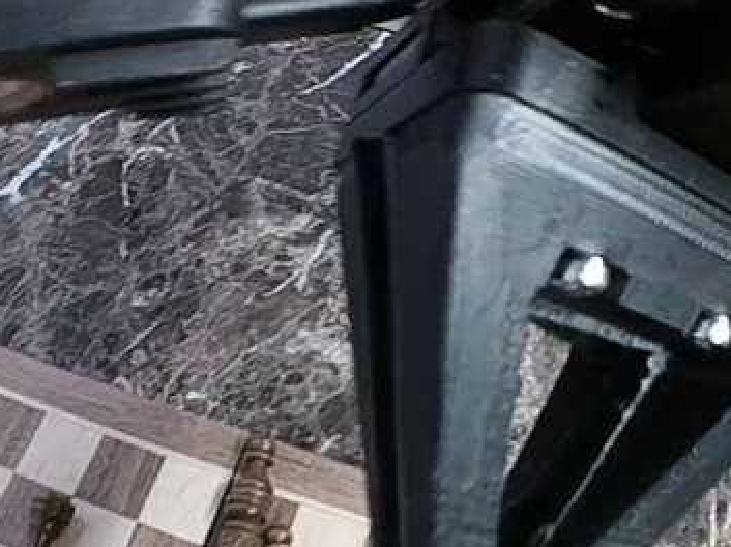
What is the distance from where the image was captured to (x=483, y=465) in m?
0.081

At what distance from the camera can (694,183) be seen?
0.077 metres

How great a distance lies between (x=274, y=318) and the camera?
362mm

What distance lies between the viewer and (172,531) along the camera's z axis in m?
0.257

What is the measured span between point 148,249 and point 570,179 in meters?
0.340

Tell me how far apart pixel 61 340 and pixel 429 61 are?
0.302m

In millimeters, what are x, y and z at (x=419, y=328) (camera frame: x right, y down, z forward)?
(6, 6, 81)

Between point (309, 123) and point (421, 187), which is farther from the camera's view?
point (309, 123)

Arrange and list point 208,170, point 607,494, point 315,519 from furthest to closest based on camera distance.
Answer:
point 208,170 → point 315,519 → point 607,494

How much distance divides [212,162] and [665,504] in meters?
0.384

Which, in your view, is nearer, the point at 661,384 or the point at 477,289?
the point at 477,289

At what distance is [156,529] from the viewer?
25.7 cm

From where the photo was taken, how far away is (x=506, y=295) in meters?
0.075

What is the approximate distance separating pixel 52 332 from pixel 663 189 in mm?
330

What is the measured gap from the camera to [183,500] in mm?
266

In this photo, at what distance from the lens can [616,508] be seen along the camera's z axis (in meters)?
0.090

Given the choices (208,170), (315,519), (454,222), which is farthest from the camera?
(208,170)

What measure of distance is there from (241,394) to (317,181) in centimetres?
15.5

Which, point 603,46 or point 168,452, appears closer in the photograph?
point 603,46

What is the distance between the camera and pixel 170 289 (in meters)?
0.366

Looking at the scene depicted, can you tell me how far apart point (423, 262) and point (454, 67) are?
22mm

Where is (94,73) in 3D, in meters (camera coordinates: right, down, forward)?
(-0.030, -0.023, 0.073)

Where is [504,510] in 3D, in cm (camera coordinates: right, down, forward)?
(2.1, 3.6, 10.4)
